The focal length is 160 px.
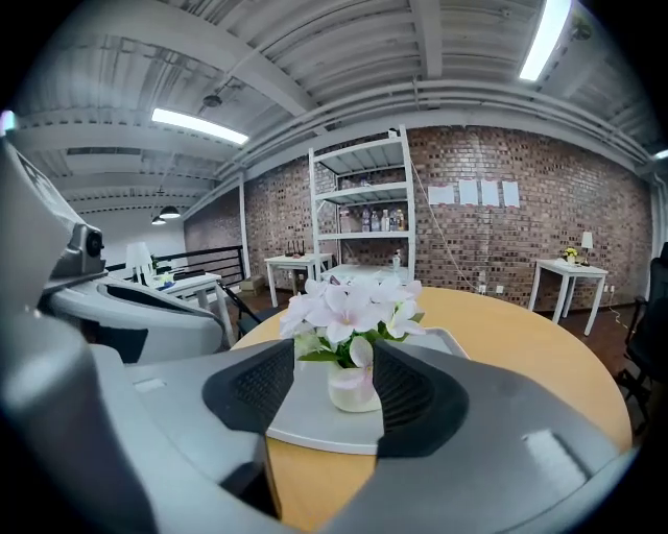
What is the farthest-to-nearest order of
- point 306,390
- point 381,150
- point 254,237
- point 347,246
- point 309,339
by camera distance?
point 254,237 → point 347,246 → point 381,150 → point 306,390 → point 309,339

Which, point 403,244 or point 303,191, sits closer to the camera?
point 403,244

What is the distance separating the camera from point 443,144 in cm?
136.2

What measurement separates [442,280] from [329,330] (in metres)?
2.017

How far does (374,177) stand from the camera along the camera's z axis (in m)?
1.811

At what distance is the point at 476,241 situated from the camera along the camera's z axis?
1.417 metres

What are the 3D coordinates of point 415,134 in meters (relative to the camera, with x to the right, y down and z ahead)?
(1.001, -1.600, 1.471)

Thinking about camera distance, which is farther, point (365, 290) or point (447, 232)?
point (447, 232)

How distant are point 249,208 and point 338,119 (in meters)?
2.337

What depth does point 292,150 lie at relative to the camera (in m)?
2.244

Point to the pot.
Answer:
(354, 394)

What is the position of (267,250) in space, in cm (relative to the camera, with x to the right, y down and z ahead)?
(-127.4, -26.2, 288.6)

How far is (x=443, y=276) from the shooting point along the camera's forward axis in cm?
166.5

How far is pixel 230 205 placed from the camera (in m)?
3.223

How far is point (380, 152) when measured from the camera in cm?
136.0

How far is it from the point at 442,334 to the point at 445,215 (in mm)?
1737

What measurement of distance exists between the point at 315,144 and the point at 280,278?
7.816ft

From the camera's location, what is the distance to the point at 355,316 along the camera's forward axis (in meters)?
0.146
